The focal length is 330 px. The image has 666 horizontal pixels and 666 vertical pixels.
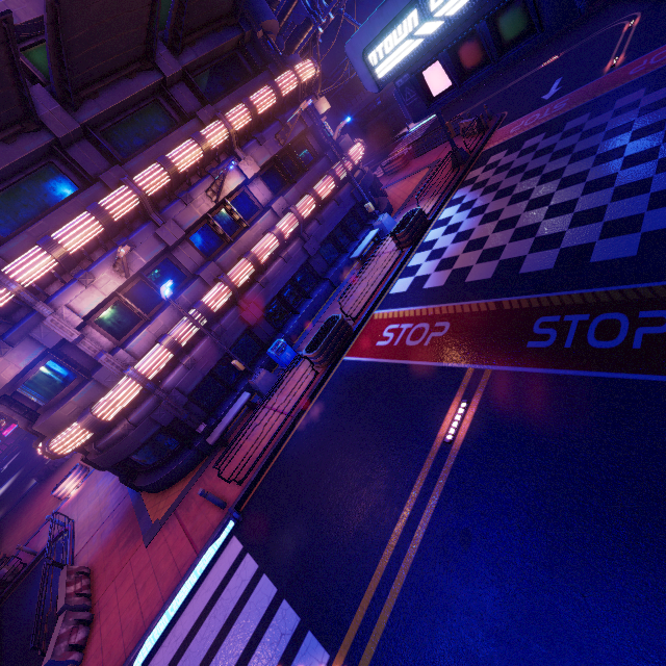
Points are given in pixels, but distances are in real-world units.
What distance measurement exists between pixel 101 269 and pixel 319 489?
428 inches

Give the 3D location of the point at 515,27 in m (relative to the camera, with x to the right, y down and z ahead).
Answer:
(2.40, -4.02, 4.38)

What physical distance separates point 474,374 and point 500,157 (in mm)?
14750

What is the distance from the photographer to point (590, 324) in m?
7.67

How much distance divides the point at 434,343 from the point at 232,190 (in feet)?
37.4

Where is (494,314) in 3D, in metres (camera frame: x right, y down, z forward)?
(4.76, -0.54, 9.79)

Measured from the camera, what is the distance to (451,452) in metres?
7.58

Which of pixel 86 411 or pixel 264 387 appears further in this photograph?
pixel 264 387

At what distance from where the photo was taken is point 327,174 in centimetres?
1758

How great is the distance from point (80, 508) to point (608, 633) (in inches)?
959

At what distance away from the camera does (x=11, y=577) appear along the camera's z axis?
18094 millimetres

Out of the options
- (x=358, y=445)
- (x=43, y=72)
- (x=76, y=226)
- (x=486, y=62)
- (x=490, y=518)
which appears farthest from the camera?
(x=43, y=72)

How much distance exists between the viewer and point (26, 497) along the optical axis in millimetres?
29547

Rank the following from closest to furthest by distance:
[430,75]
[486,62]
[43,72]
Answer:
[486,62], [430,75], [43,72]

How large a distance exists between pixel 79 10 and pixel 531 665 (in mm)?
17133

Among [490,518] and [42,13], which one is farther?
[42,13]

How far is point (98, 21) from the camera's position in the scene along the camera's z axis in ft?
32.6

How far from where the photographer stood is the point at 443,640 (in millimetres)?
5359

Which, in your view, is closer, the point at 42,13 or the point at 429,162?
the point at 42,13

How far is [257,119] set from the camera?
1542 cm

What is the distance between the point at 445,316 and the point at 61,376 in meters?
13.9

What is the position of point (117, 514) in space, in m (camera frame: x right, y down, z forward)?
(-10.17, 8.55, 15.69)

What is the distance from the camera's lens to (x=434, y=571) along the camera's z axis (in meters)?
6.12
